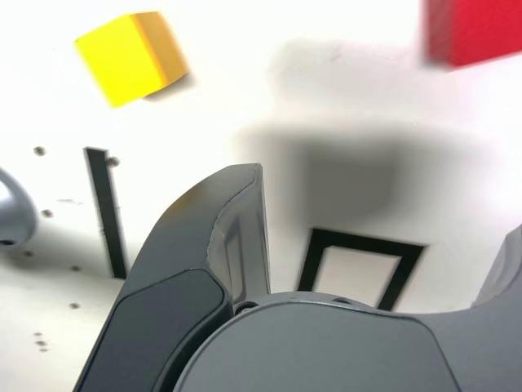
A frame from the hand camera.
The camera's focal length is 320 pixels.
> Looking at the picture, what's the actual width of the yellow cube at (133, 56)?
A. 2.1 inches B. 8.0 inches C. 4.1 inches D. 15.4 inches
A
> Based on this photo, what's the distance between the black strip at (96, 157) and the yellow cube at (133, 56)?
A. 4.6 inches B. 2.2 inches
A
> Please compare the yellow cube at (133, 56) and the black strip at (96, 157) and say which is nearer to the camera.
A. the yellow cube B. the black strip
A
